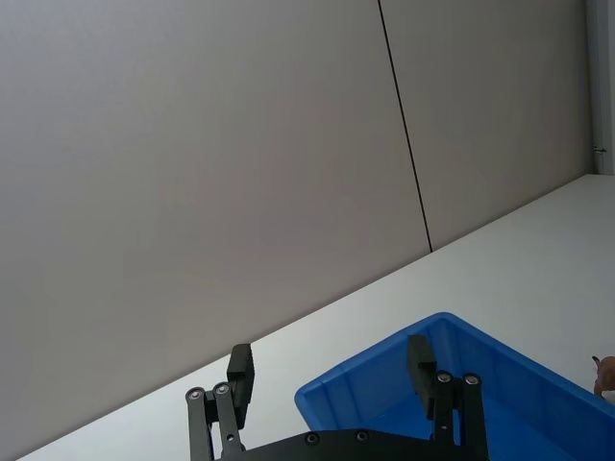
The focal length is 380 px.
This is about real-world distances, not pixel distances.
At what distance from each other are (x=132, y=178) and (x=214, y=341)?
253 mm

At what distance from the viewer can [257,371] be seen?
0.495 metres

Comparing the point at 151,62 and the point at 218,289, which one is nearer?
the point at 151,62

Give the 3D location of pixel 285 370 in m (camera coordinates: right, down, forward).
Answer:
(-0.029, 0.186, 0.481)

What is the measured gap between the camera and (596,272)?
48.9 cm

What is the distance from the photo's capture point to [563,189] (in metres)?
0.747

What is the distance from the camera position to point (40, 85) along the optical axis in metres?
0.417

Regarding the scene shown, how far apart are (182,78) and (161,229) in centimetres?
19.2

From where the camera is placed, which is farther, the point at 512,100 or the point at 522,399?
the point at 512,100

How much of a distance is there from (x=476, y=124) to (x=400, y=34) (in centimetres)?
20.9

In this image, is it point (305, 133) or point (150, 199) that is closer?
point (150, 199)

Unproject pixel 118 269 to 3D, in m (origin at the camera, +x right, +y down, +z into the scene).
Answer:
(-0.241, 0.057, 0.477)

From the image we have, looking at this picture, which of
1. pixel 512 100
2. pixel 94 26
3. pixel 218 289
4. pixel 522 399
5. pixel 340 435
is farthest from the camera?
pixel 512 100

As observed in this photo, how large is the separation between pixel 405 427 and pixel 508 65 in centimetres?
62.2

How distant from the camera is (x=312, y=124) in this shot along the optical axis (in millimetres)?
548

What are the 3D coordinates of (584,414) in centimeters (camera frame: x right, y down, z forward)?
(18.7, 12.9, 25.5)

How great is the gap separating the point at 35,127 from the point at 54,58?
80mm

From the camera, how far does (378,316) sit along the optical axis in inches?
21.12

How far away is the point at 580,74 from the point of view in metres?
0.727

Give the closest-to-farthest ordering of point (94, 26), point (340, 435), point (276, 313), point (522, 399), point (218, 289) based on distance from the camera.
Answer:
point (340, 435)
point (522, 399)
point (94, 26)
point (218, 289)
point (276, 313)

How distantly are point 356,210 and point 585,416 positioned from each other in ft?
1.292

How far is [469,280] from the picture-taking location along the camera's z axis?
0.553m

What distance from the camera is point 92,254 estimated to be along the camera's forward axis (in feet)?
1.516
